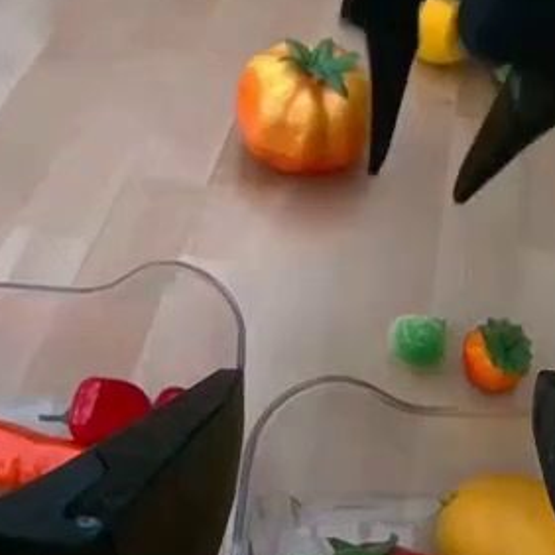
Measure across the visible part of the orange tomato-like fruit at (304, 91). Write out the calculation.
Physical size ≈ 7.1 cm
Endpoints: (304, 44), (304, 174)
Size in the image = 174 - 44 = 130 px
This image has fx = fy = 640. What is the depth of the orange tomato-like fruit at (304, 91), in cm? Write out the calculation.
Distance = focal length · physical size / size in the image = 640 · 7.1 / 130 = 35.0 cm
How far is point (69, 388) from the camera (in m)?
0.299
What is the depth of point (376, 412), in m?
0.308
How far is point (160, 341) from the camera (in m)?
0.316
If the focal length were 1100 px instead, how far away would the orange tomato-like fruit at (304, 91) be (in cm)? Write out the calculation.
Distance = focal length · physical size / size in the image = 1100 · 7.1 / 130 = 60.1 cm
